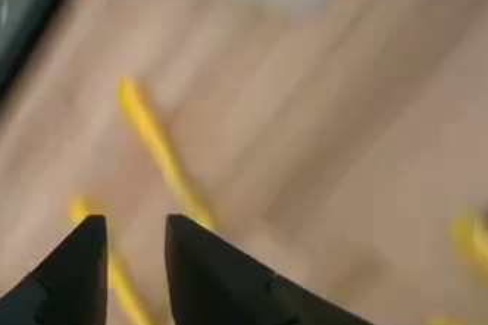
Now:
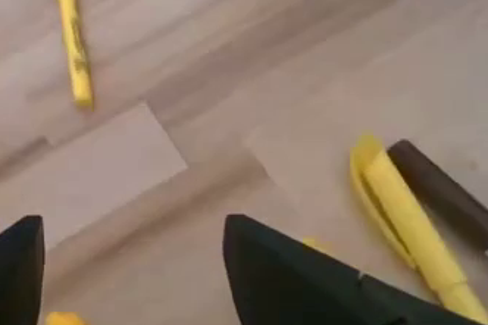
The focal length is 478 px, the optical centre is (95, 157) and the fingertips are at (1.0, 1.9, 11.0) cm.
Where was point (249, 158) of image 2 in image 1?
[365, 255]
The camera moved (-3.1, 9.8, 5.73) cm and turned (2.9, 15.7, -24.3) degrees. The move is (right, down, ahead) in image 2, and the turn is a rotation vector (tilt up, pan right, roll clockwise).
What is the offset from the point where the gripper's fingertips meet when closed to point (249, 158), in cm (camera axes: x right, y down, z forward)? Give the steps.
Same point in image 1: (365, 255)
Lens distortion: small
With the camera's turn undone = (365, 255) rotated by (-2.9, -15.7, 24.3) degrees = (157, 339)
Disparity in y = 339 - 158 = 181 px
Pixels from centre = 339 - 157 = 182 px
Depth = (focal length * move down - pixels from centre * move ahead) / disparity = (478 * 9.8 - 182 * 5.73) / 181 = (4684.4 - 1042.86) / 181 = 3641.54 / 181 = 20.1 cm
Right of the camera = (x - centre x) * depth / focal length = (249 - 95) * 20.1 / 478 = 6.5 cm
Down from the camera = (y - centre y) * depth / focal length = (158 - 157) * 20.1 / 478 = 0.0 cm
From the fingertips = (right, down, depth) - fingertips = (6.5, 0.0, 20.1) - (1.0, 1.9, 11.0) = (5.5, -1.9, 9.1) cm
Between the fingers? no
